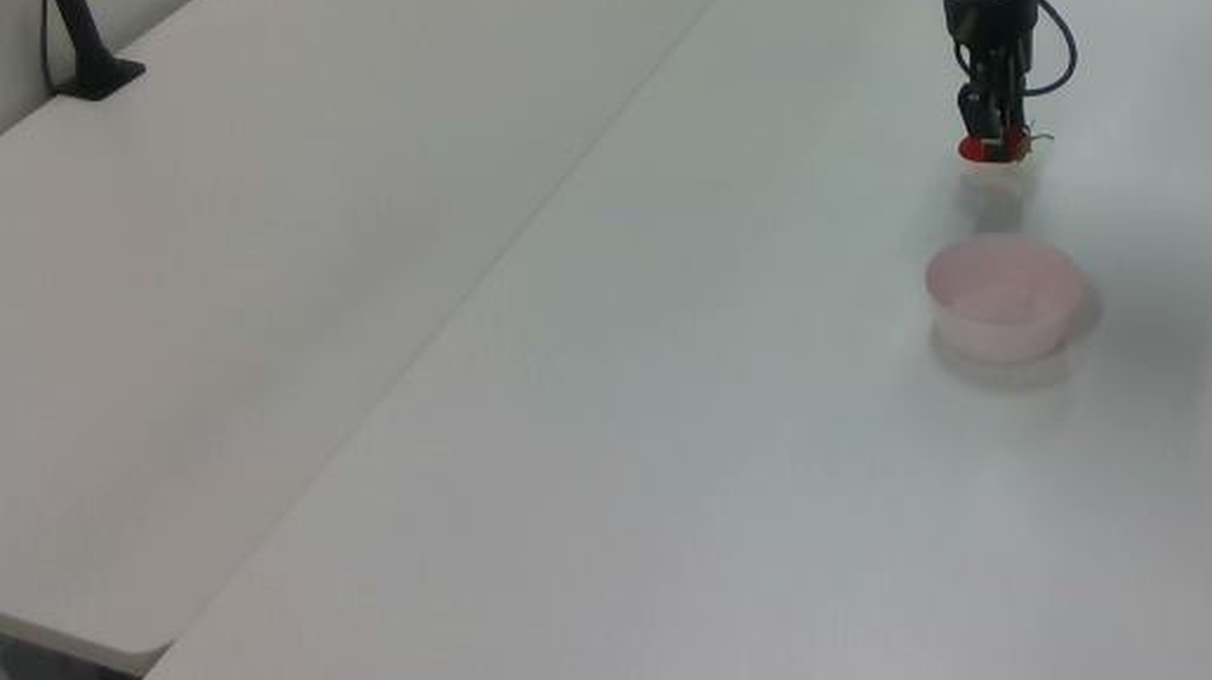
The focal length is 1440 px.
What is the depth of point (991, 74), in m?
1.154
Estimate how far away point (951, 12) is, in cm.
114.1
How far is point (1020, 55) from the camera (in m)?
1.195
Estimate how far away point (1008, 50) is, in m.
1.181
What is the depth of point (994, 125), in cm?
116.7
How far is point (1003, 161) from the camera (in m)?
1.231
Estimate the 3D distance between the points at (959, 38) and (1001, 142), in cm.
10.9
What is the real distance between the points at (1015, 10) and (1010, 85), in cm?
7.7
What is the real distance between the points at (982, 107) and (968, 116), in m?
0.021
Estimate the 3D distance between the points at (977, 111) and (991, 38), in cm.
6.0
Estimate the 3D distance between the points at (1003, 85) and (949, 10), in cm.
8.5
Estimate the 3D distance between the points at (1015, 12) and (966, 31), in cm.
4.2
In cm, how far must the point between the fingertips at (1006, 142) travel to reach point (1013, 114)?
2.6
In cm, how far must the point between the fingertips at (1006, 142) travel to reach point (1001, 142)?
4.1
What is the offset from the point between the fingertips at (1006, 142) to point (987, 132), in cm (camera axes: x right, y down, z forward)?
-2.7, -0.3, -6.8
